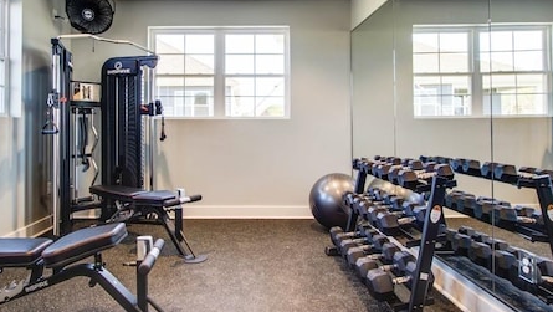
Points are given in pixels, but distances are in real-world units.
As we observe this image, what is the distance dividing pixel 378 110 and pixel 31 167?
12.6 feet

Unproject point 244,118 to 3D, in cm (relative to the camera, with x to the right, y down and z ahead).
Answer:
(-45, -49, 450)

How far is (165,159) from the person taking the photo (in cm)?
435

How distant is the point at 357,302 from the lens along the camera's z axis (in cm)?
227

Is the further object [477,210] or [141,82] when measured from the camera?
[141,82]

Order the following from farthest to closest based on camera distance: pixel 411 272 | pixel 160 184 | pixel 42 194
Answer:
pixel 160 184 > pixel 42 194 > pixel 411 272

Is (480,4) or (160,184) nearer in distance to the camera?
(480,4)

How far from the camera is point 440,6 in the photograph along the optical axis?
285 cm

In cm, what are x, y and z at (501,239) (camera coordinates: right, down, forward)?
(137, 52, 230)

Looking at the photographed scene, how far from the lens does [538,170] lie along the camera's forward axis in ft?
6.71

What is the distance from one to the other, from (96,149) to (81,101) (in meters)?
0.75

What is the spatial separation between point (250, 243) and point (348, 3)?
332 cm

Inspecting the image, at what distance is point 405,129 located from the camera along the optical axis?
348 centimetres

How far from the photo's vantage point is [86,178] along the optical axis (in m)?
4.13

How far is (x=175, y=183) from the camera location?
4.37m

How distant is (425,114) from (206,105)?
102 inches

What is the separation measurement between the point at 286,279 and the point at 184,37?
3.39m

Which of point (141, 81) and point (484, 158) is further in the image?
point (141, 81)

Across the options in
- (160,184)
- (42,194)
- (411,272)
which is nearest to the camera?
(411,272)

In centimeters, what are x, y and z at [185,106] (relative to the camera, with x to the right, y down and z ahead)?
(-123, -67, 447)

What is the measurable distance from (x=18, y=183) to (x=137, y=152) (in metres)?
1.22

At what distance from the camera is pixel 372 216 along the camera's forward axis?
246 centimetres

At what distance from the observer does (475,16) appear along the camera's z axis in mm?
2432
